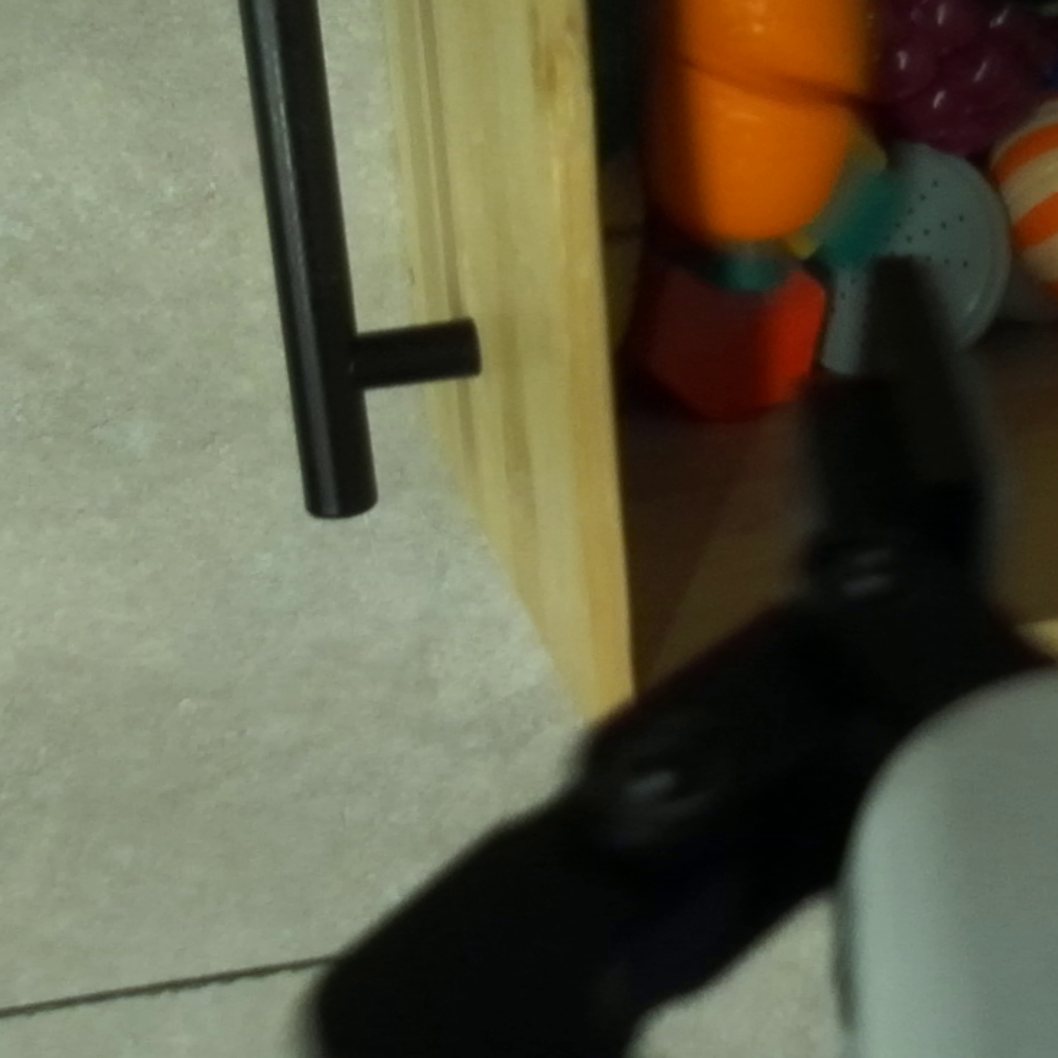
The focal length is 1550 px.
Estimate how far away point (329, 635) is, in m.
0.36
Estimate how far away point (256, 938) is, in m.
0.37
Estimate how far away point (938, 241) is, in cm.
32.5
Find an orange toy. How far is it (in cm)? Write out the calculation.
Position in the image: (761, 81)
Edge pixels: (670, 15), (866, 41)
Span in pixels = √((866 − 670)² + (41 − 15)²) = 198 px
Actual span ≈ 3.4 cm
Distance = focal length × actual span / span in pixels = 1550 × 3.4 / 198 = 26.6 cm
